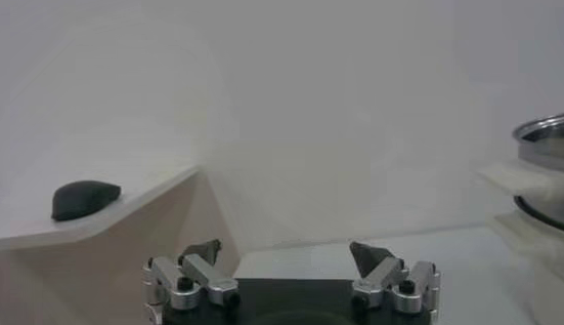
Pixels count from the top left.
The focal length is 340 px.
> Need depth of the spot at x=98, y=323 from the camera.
~81.3 centimetres.
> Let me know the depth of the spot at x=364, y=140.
~63.7 centimetres.
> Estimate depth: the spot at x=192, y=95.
~66.2 centimetres.
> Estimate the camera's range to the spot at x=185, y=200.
~71.5 centimetres.
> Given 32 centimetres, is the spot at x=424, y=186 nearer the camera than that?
No.
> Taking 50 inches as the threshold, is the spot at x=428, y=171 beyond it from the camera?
No.
